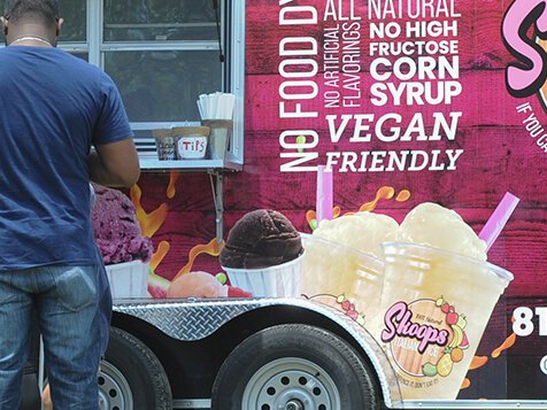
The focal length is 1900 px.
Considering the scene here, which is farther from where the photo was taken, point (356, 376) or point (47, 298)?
point (356, 376)

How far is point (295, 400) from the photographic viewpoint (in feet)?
27.2

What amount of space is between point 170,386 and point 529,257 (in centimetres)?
170

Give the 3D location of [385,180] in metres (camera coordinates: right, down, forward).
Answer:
(0.48, -0.10, 8.18)

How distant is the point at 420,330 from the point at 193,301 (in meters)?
1.01

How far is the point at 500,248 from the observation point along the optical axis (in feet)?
26.6

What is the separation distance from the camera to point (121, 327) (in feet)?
27.8

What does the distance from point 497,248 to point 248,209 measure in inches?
42.8

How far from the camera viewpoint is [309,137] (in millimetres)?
8236

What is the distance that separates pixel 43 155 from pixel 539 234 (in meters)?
3.06

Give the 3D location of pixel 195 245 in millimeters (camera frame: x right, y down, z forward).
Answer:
(-341, 177, 8357)

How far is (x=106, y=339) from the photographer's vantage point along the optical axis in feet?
19.1

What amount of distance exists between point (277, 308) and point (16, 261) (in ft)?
9.37

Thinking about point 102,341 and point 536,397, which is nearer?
point 102,341

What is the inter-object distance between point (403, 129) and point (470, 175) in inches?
13.7

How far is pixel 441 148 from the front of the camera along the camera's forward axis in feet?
26.8

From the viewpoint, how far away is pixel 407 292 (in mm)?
8185

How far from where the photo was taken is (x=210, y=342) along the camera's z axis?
8.45m

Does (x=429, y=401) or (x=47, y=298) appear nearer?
(x=47, y=298)

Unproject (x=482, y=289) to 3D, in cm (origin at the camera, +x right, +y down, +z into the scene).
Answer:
(89, 36, 811)

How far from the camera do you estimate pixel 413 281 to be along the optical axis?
8.16m
